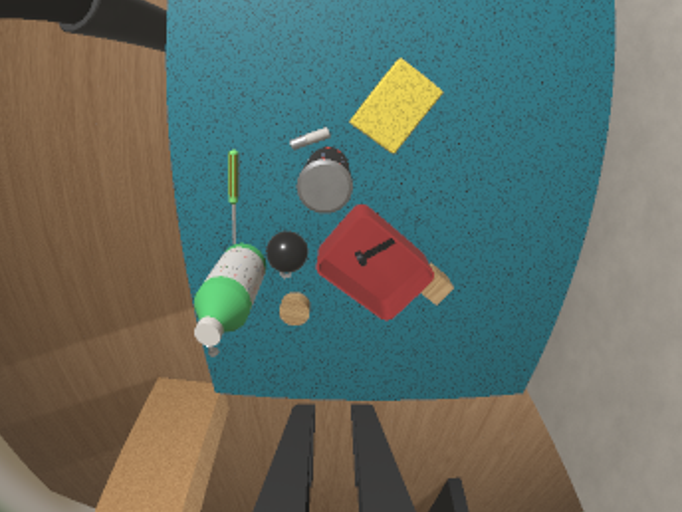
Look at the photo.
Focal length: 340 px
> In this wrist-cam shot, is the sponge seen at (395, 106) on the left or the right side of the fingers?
right
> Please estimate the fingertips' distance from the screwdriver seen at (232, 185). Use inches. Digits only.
14.9
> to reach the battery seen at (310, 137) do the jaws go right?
no
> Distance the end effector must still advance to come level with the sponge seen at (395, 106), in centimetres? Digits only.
32.8
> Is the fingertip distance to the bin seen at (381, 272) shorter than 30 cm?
no
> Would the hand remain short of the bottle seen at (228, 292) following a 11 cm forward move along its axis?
yes
